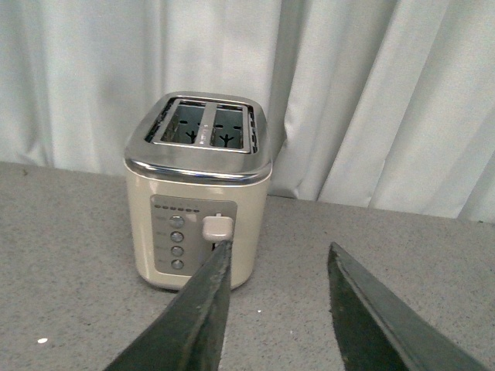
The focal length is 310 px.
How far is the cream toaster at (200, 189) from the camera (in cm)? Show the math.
Physical size ≈ 14.1 cm
Edges: (128, 192), (267, 188)
Size in the image = √((267 − 128)² + (192 − 188)²) = 139 px
Distance = focal length × physical size / size in the image = 310 × 14.1 / 139 = 31.4 cm
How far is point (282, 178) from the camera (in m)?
0.565
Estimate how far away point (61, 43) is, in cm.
47.3
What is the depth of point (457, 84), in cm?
47.0
